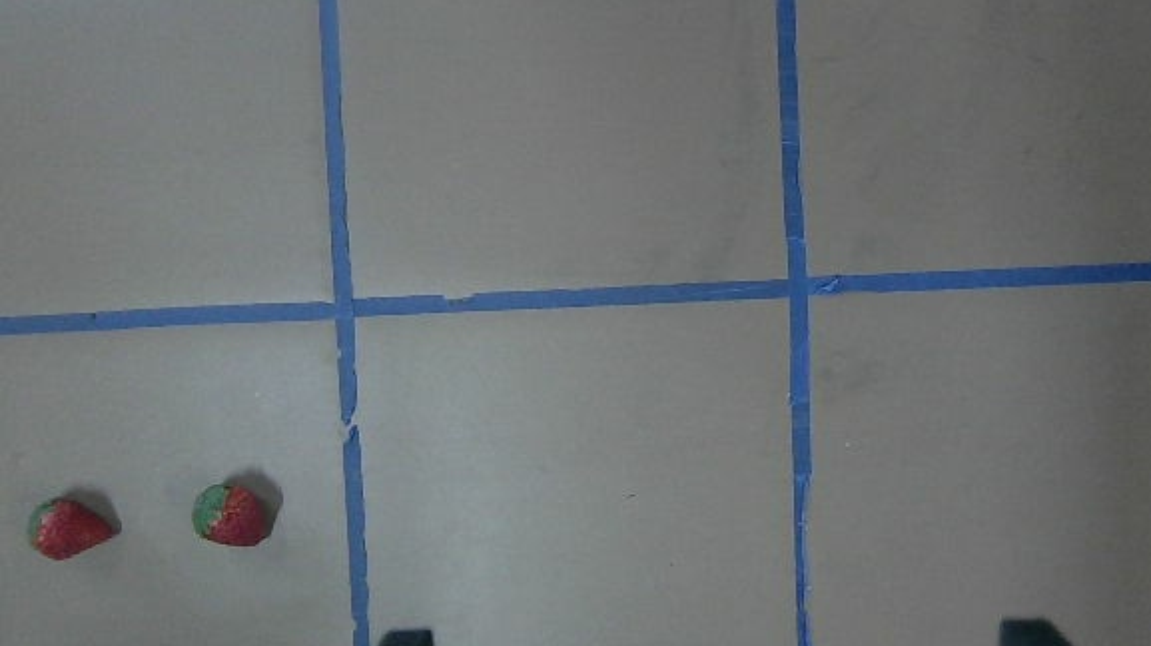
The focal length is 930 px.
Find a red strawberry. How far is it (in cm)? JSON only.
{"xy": [64, 529], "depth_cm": 48.1}
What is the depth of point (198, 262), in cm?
49.5
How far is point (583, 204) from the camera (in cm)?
48.9
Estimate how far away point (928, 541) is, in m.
0.494
